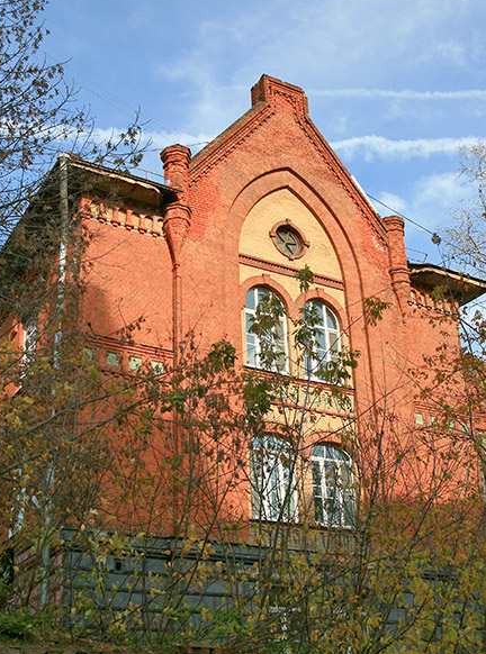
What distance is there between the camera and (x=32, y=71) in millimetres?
10288

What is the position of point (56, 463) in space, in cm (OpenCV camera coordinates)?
(-219, 161, 962)

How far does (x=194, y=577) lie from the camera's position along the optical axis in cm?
942

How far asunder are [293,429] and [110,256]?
26.3ft

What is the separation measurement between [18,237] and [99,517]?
13.0 ft

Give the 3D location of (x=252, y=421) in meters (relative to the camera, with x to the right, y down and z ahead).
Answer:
(0.12, 1.16, 9.96)

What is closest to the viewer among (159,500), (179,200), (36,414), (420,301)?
(36,414)

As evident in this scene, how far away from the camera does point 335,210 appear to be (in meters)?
21.1

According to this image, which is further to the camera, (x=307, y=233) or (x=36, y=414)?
(x=307, y=233)

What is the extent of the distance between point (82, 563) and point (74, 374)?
2899 mm

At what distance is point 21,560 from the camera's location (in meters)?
13.2

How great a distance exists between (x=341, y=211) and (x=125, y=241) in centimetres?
645

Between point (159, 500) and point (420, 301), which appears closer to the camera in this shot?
point (159, 500)

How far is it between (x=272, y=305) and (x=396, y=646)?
15.1 ft

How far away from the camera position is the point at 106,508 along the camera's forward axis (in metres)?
11.5

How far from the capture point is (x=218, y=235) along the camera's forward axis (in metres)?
18.6

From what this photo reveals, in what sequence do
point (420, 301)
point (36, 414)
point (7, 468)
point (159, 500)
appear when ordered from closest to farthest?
point (7, 468) < point (36, 414) < point (159, 500) < point (420, 301)

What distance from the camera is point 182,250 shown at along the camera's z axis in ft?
58.5

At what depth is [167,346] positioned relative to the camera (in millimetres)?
16711

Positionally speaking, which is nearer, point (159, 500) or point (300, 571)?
point (300, 571)

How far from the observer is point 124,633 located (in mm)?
8338

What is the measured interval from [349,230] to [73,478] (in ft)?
42.8

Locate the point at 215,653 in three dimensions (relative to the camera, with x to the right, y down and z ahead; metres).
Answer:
(-0.24, 2.88, 7.20)
